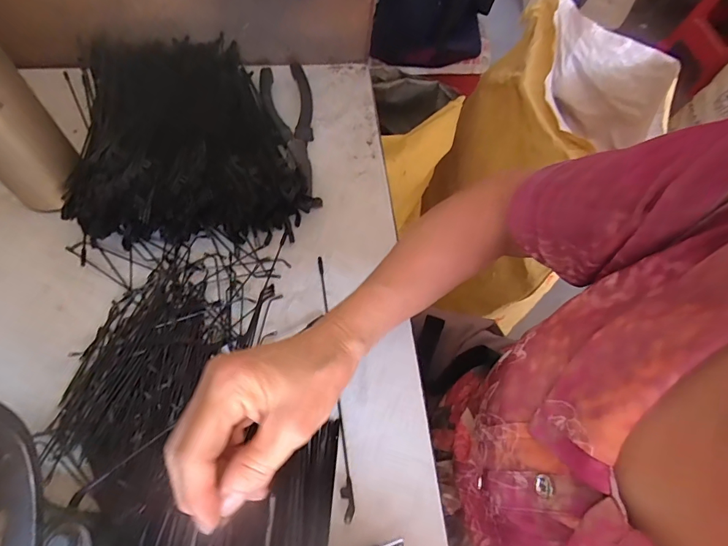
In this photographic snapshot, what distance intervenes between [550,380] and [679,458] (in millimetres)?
79

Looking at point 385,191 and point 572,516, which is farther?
point 385,191

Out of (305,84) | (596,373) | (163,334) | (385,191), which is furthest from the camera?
(305,84)

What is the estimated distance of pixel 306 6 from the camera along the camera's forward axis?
0.452 metres

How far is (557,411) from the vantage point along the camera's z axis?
9.66 inches

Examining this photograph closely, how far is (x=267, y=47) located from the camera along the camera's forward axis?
484mm

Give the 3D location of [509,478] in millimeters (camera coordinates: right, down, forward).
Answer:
(91, 129, 268)

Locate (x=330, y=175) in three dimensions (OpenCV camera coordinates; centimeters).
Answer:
(-3.3, -9.7, 42.7)

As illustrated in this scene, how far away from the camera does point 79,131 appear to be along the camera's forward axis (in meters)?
0.434

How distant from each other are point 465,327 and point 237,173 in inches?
13.50

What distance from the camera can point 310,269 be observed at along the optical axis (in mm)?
380

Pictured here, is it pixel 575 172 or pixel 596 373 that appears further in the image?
pixel 575 172

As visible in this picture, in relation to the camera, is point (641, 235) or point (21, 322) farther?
point (21, 322)

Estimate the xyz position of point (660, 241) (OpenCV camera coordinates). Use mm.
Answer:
(166, -18, 240)

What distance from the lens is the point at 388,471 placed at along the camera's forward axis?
30.8 centimetres

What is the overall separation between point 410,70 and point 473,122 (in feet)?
0.871

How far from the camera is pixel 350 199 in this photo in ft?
1.366

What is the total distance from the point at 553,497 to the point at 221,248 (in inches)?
12.18

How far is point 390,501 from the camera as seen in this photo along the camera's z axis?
30.0 cm

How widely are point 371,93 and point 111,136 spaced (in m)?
0.267

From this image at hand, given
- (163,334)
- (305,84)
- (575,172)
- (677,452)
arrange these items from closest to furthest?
1. (677,452)
2. (575,172)
3. (163,334)
4. (305,84)

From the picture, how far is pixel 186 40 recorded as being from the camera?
0.465 metres

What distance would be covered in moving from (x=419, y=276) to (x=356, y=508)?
6.53 inches
